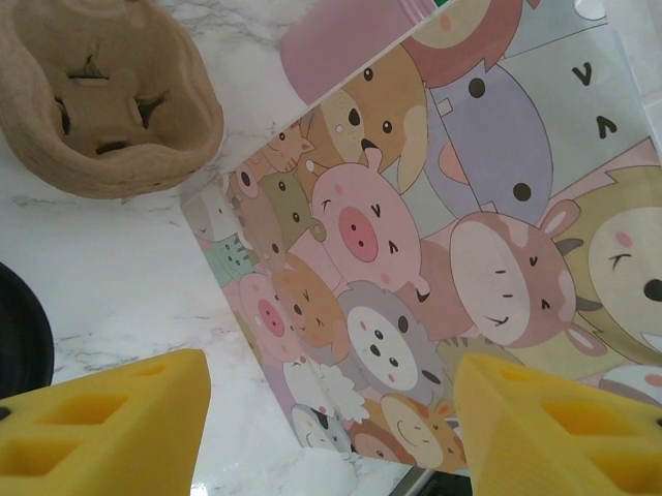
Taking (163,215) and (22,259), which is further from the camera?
(163,215)

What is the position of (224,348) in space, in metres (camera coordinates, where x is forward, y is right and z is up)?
(0.294, -0.076, -0.075)

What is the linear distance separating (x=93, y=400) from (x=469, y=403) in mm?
74

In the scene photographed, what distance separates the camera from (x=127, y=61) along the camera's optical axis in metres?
0.245

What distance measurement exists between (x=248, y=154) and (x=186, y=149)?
0.118 m

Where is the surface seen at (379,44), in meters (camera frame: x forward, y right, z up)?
(0.343, 0.042, 0.172)

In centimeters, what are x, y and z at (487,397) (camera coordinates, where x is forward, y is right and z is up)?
(7.7, 3.0, -2.9)

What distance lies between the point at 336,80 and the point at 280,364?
263 millimetres

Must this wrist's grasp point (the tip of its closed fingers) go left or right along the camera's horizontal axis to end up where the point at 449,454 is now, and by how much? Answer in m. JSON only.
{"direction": "right", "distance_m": 0.061}

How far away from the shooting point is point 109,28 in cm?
22.2

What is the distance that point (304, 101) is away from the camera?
0.412m

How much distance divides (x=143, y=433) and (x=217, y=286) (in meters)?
0.243

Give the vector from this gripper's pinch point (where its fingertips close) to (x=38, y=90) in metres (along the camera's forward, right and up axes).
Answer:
(0.088, -0.134, 0.101)

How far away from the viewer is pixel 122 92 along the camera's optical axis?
248mm

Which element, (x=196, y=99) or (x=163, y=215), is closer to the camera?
(x=196, y=99)

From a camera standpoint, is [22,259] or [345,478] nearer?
[22,259]

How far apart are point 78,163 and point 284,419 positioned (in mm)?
229

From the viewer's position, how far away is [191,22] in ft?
1.121

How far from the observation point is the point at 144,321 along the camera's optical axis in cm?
26.1

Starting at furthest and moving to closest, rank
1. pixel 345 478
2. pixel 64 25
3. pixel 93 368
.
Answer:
pixel 345 478 → pixel 93 368 → pixel 64 25

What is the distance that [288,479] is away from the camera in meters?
0.303

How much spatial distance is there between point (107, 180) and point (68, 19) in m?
0.088

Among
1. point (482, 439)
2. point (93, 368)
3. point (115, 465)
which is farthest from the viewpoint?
point (93, 368)

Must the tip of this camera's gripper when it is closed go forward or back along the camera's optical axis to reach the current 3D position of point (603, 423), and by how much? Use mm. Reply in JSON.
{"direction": "back", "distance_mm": 29}

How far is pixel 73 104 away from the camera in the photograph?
0.750 feet

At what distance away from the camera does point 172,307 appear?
0.903 ft

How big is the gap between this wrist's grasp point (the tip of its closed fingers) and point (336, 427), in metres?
0.202
